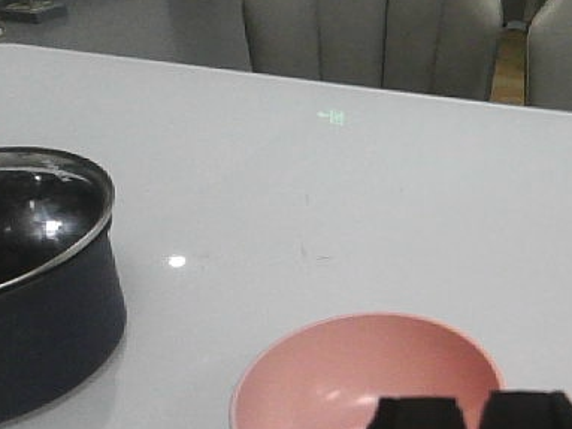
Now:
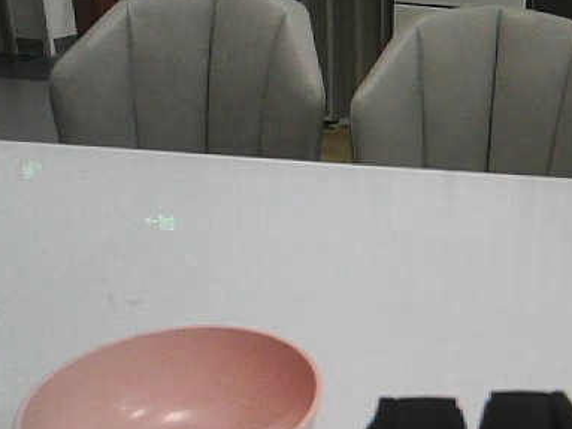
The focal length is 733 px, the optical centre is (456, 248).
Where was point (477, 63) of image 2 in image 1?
out of view
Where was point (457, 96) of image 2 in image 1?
out of view
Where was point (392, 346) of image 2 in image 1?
[564, 332]
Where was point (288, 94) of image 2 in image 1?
[465, 18]
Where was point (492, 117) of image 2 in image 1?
out of view
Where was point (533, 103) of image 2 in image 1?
out of view
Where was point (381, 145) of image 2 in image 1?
[556, 76]
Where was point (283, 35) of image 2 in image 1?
out of view
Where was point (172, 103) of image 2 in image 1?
[352, 23]
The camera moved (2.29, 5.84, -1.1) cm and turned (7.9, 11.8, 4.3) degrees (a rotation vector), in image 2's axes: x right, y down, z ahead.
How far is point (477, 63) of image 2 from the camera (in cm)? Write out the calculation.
Same point in image 1: out of view, so can't triangulate
Depth by eye ≈ 126.8 cm
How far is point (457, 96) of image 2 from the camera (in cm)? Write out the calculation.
Same point in image 1: out of view, so can't triangulate
Depth by eye ≈ 126.6 cm
